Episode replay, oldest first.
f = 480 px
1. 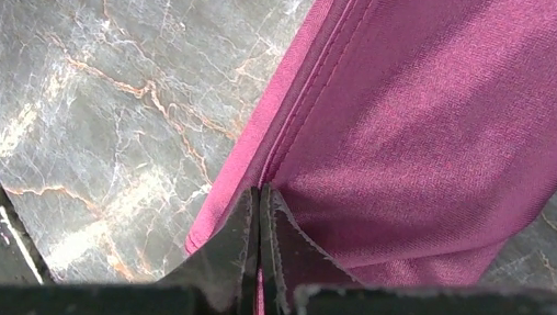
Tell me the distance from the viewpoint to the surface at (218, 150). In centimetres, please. 18.4 centimetres
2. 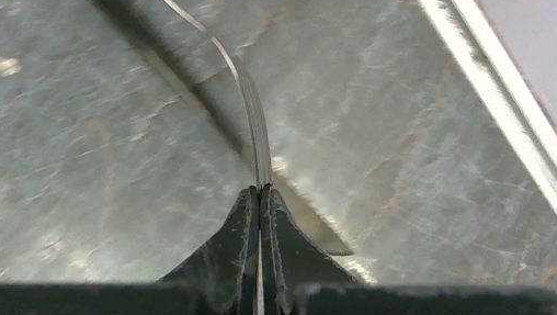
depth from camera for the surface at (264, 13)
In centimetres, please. 19.1 centimetres
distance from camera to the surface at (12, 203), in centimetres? 19.0 centimetres
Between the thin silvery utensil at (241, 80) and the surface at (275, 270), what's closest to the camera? The surface at (275, 270)
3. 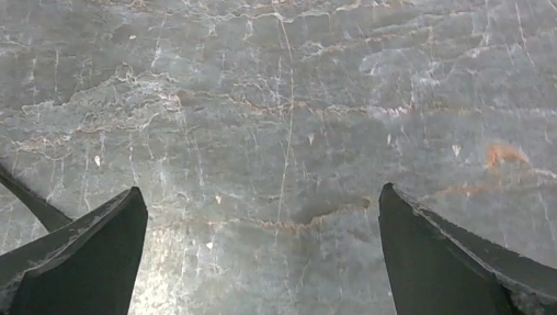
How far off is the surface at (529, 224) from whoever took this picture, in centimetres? 22.7 centimetres
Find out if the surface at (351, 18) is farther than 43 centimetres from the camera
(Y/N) N
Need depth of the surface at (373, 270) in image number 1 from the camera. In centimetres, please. 15.9 centimetres
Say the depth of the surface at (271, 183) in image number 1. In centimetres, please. 15.1 centimetres
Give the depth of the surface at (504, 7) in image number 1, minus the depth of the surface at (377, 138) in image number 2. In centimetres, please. -8.0 centimetres
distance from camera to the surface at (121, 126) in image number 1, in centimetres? 20.2 centimetres
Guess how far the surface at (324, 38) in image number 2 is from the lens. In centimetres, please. 19.7 centimetres
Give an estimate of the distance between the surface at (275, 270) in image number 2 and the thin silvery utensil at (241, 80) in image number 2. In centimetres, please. 12.3 centimetres
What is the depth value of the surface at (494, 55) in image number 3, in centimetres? 24.4 centimetres
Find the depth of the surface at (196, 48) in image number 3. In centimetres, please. 26.6 centimetres
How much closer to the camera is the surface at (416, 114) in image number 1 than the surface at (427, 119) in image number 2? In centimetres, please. 6.9 centimetres
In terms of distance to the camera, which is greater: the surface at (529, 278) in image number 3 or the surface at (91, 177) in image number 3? The surface at (91, 177) in image number 3
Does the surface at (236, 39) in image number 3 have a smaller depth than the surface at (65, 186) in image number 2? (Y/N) N
